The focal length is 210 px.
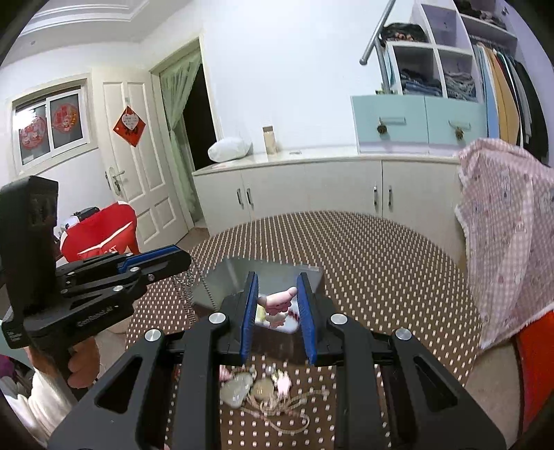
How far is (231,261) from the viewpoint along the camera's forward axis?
0.291 m

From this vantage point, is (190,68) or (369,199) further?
(190,68)

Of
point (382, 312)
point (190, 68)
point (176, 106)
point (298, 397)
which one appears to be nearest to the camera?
point (298, 397)

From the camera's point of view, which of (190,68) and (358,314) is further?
(190,68)

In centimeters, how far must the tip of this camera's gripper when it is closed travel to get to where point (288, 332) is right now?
6.9

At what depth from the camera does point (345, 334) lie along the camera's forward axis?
0.068m

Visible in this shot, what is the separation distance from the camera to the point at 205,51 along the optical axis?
1.297 meters

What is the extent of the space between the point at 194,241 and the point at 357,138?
1.823 m

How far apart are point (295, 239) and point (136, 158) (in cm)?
188.8

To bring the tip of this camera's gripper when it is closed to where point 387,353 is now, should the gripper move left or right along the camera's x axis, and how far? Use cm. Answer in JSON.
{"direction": "right", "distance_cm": 3.9}

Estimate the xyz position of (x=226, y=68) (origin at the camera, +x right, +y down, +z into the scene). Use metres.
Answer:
(-0.394, -1.248, 1.321)

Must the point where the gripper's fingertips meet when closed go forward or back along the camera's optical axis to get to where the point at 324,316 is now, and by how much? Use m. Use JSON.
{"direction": "back", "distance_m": 0.046}

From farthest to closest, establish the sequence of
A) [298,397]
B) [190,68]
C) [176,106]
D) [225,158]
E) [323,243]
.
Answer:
[176,106], [190,68], [225,158], [323,243], [298,397]

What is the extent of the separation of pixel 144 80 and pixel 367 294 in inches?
99.93

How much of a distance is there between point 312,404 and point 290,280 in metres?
0.141

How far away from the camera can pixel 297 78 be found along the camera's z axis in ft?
3.862

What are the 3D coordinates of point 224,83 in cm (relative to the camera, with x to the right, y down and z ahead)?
(-41.2, -113.2, 139.4)

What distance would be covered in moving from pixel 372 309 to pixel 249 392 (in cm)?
17.9

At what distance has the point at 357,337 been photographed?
0.066 metres

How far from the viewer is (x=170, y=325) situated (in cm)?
26.7

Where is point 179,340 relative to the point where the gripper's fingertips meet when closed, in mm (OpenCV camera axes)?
(-38, 7, -61)

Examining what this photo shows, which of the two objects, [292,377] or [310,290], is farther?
[292,377]

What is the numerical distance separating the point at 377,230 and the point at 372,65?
1.183 m

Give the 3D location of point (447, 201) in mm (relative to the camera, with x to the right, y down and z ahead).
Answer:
(799, -117, 758)

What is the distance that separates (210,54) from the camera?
51.26 inches

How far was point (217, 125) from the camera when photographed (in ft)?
5.237

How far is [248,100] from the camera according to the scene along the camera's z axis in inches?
54.86
